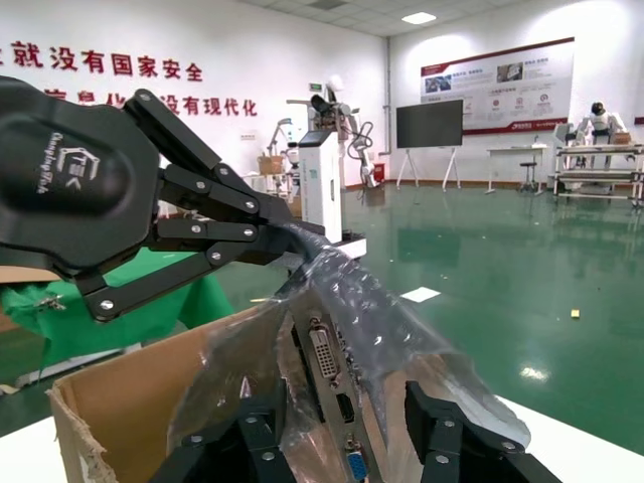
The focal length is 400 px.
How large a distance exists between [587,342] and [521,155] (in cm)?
473.0

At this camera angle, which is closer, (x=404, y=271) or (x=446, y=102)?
(x=404, y=271)

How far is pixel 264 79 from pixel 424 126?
271.1cm

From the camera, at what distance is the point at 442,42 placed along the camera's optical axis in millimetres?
6486

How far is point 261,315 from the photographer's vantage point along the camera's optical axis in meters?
0.181

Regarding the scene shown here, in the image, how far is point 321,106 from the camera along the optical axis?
3.405m

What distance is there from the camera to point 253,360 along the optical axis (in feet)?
0.594

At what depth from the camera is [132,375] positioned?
1.353 feet

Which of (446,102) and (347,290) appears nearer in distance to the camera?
(347,290)

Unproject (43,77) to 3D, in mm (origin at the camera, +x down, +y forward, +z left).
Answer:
(-1842, 4321, 3107)

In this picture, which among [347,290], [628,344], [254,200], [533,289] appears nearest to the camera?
[347,290]

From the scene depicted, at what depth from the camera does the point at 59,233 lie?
15.0 cm

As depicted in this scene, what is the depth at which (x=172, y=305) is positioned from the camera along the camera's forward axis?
1164 millimetres

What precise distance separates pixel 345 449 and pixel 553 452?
43.2 centimetres

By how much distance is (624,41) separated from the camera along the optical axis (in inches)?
203.14

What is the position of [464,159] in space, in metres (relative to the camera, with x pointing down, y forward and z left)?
(-1.418, 6.591, -2.349)

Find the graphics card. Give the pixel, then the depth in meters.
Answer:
(332,376), 0.168 meters

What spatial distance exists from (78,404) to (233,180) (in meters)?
0.322
